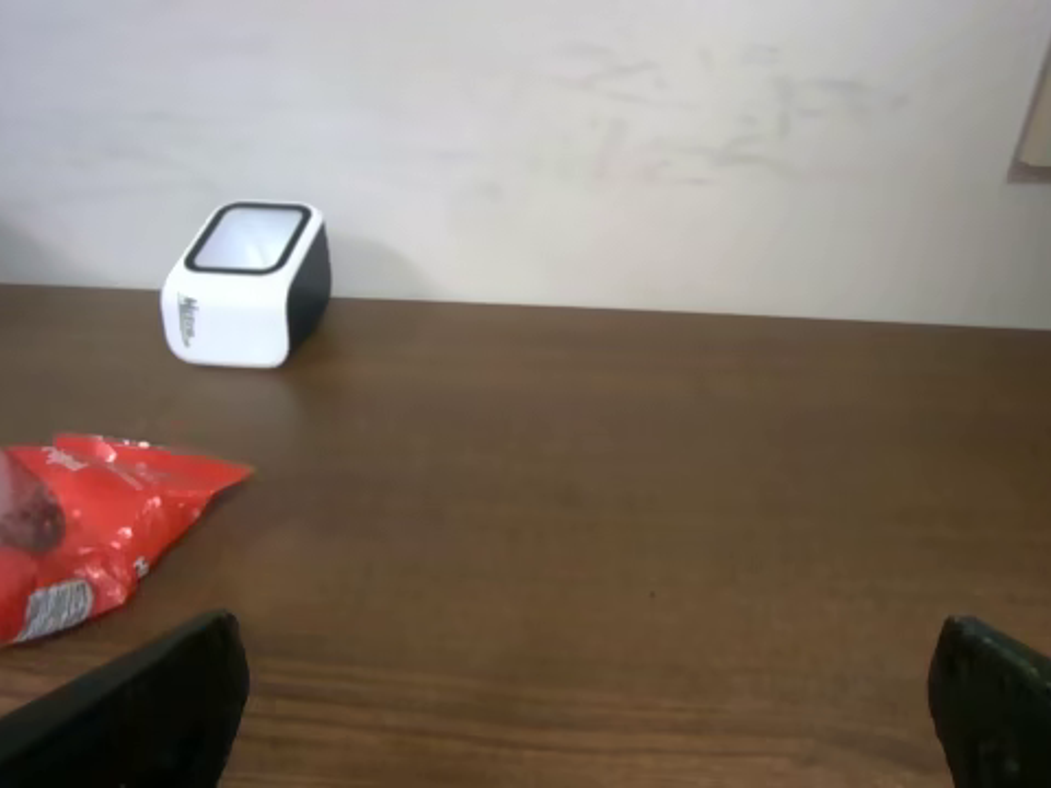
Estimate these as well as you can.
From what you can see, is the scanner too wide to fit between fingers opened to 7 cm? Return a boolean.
True
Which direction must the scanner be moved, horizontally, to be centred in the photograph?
right
